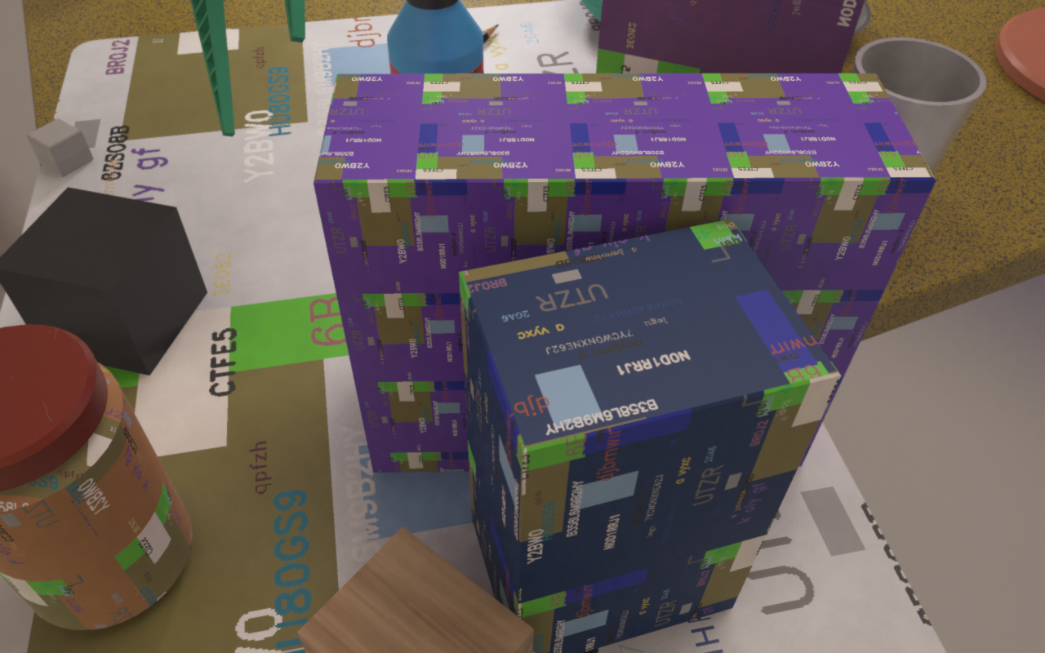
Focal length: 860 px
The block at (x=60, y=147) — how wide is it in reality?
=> 1.2 in
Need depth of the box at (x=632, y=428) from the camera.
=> 8.9 in
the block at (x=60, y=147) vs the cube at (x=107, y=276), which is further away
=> the block
